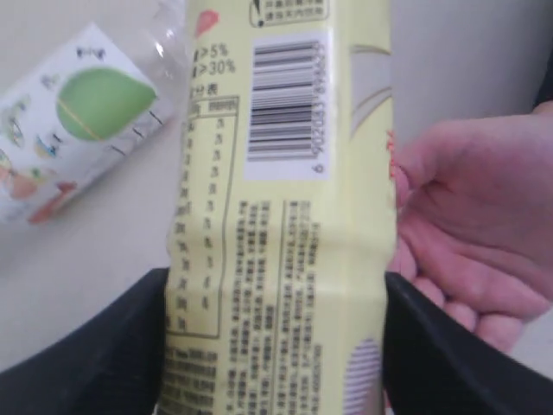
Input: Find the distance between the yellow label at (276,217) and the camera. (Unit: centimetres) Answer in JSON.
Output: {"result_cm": 8.7}
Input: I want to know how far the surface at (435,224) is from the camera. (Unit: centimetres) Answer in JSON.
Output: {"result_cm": 19.7}
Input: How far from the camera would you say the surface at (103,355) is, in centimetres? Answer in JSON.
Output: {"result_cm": 7.4}
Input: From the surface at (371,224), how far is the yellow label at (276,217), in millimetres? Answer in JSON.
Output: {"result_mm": 21}
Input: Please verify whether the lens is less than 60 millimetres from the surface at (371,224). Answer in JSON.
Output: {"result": false}
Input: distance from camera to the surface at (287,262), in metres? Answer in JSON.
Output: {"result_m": 0.087}
